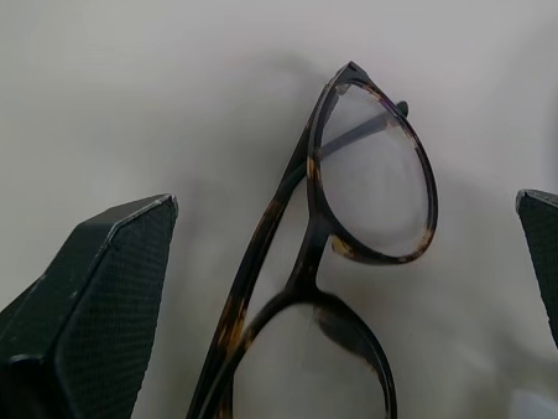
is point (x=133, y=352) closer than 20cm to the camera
Yep
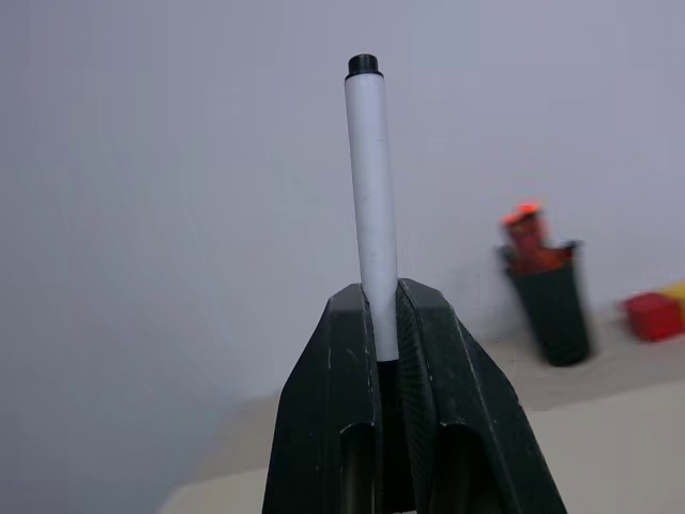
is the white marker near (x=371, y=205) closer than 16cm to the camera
Yep
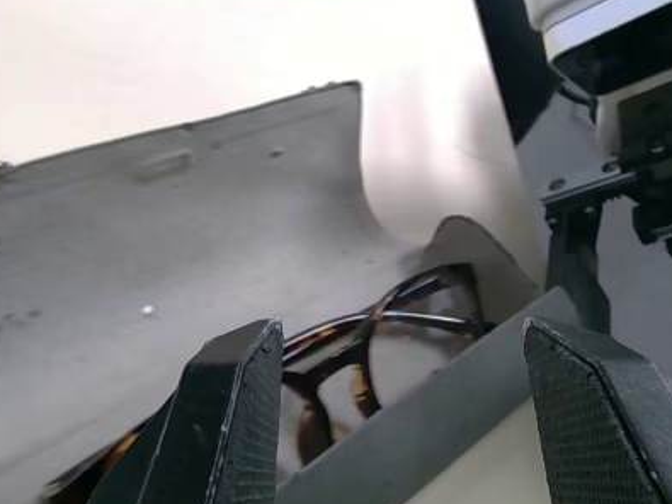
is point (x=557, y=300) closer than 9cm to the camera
Nope
